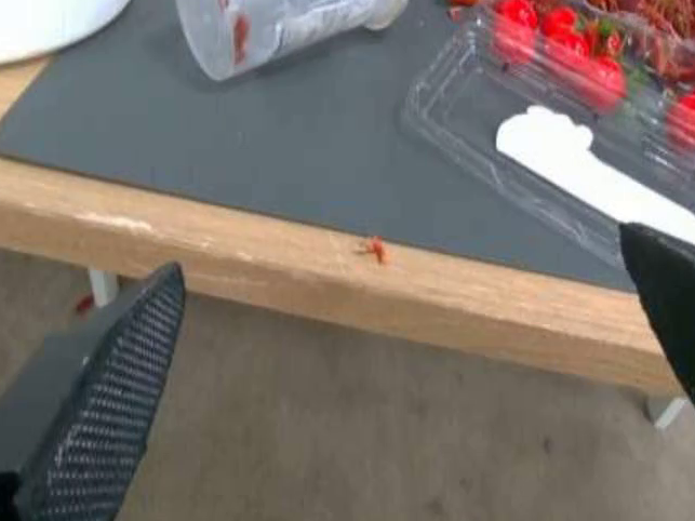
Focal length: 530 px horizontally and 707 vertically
What distance is there between the surface at <569, 78> and the surface at <446, 451>? Answer: ~82.4 cm.
Estimate the true distance between the surface at <183, 478> and the surface at <683, 29>. Answer: ~87.6 cm.
How far from the camera would you say the surface at <381, 462> is? Answer: ~103.1 cm.
Please tell me whether the surface at <259, 439> or the surface at <569, 78> is farther from the camera. Answer: The surface at <259, 439>.
depth of the surface at <183, 478> Answer: ~94.1 cm.
From the camera, how far is the surface at <446, 451>? Answer: ~107.3 cm.
what depth is the surface at <683, 29> at Answer: ~44.2 cm.
